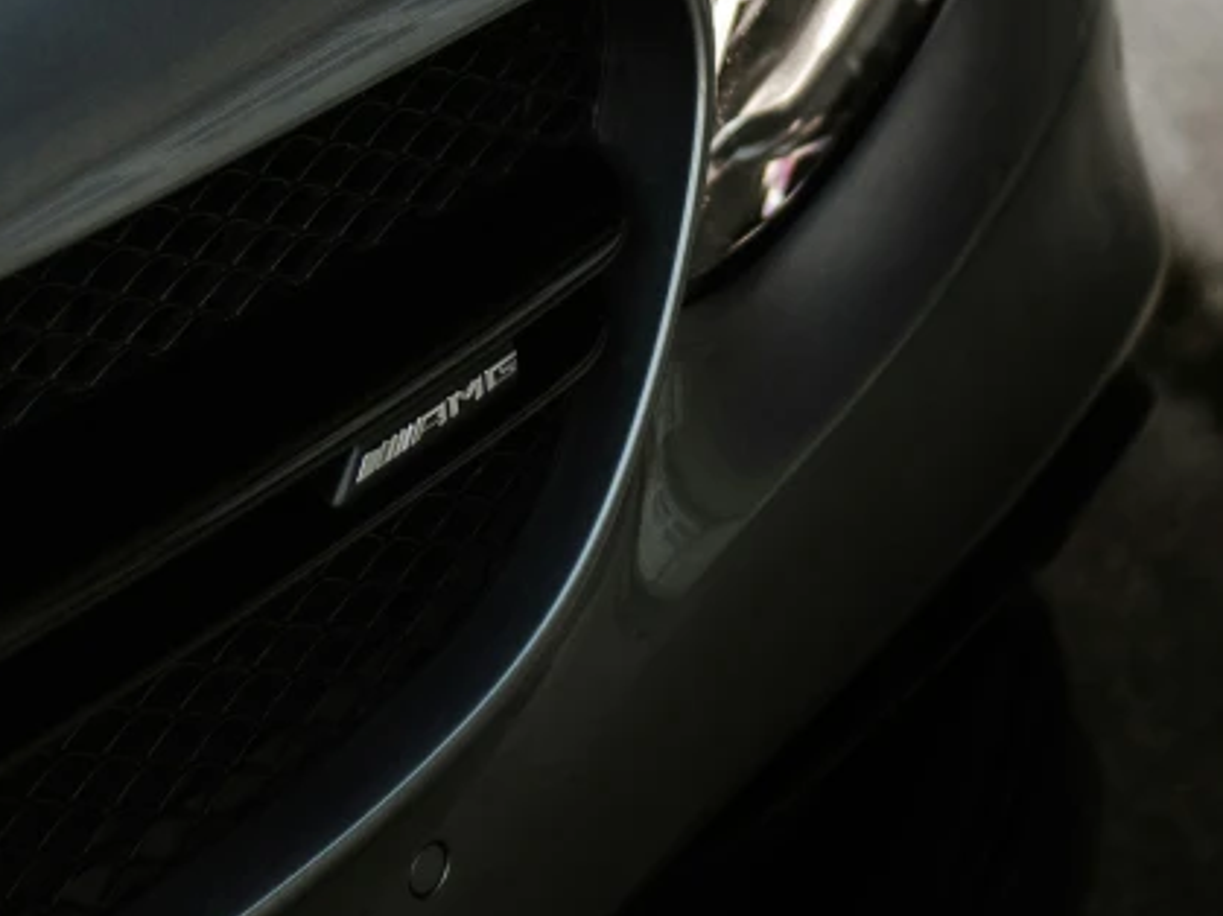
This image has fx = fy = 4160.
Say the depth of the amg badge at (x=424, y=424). 1.70 m
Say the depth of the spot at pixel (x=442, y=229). 1.71 m
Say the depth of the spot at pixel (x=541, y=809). 1.78 m
